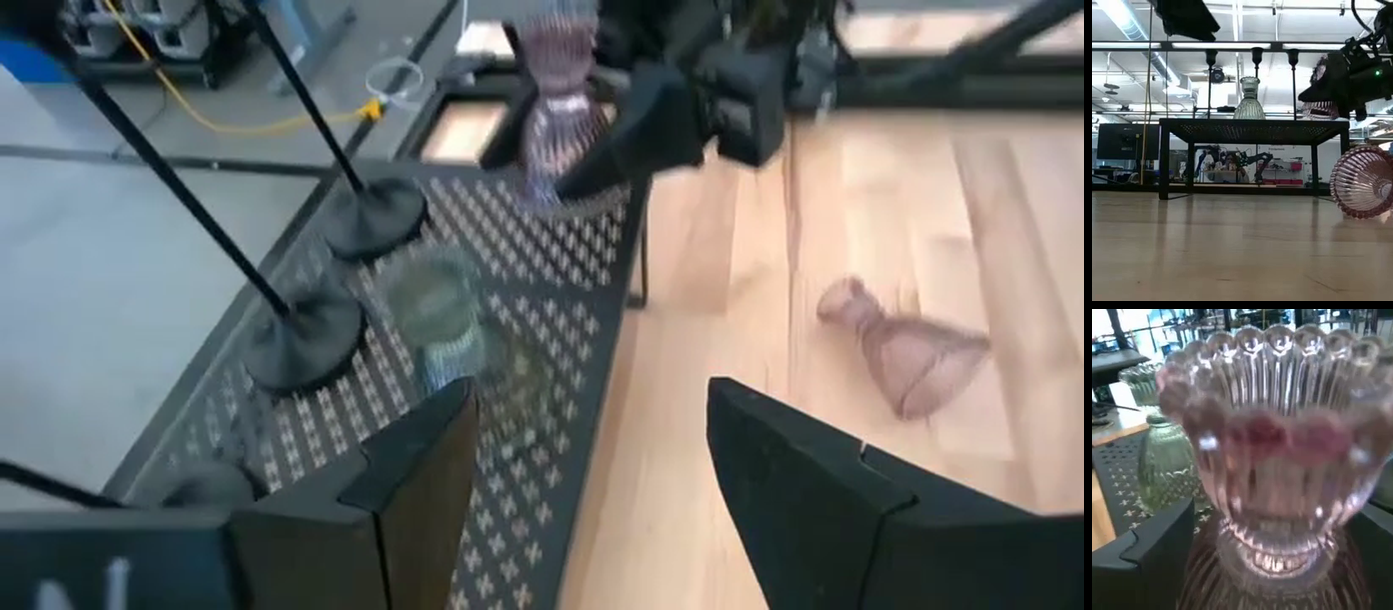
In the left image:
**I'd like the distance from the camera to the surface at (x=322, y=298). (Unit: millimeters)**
Estimated at 297 millimeters.

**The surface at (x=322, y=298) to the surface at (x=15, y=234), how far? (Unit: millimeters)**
Close to 2673 millimeters.

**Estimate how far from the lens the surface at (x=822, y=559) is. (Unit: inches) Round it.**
The surface at (x=822, y=559) sits about 3 inches away.

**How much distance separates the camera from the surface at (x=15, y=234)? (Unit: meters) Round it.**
Looks like 2.11 meters.

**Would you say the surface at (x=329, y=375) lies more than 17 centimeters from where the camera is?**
Yep.

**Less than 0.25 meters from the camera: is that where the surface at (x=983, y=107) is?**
Nope.

